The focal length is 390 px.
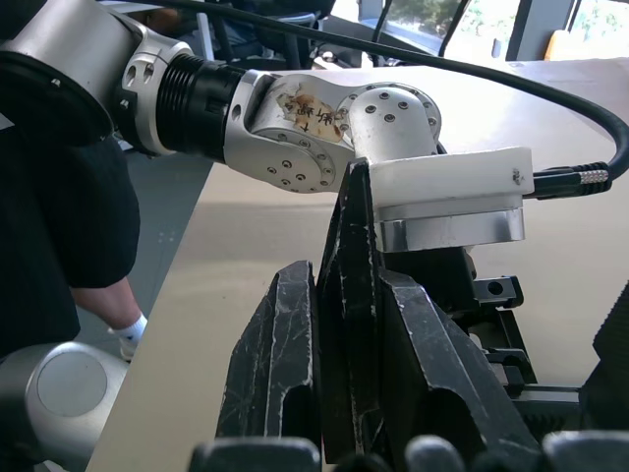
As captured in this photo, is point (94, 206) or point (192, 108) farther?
point (94, 206)

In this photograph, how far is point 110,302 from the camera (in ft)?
2.82

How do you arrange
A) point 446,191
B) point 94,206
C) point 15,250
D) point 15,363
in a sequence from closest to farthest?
point 446,191
point 15,363
point 15,250
point 94,206

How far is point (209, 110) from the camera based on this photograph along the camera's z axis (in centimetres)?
20.4

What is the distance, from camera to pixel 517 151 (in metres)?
0.10

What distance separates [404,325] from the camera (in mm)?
66

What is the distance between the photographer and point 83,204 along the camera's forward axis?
2.034 feet

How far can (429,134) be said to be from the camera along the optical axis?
19.0 cm

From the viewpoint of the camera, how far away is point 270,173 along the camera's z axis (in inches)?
8.68

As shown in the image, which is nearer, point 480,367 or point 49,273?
point 480,367

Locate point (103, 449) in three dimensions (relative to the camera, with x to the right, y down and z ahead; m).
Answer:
(-0.095, 0.095, 0.167)

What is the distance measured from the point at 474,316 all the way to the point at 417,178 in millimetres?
83

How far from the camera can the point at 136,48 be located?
21.0cm

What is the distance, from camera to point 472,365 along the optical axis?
61mm

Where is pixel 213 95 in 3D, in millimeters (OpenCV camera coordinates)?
(-56, -73, 203)

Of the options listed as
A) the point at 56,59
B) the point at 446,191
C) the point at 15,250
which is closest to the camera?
the point at 446,191

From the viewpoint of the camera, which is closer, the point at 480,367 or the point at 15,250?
the point at 480,367

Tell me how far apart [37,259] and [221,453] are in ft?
2.07

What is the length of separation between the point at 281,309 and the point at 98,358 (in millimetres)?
347

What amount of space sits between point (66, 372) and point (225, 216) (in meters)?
0.19

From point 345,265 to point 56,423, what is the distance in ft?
1.11

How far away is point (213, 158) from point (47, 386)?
0.801 feet

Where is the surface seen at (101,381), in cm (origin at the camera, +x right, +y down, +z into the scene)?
(-18.9, 12.8, 33.1)
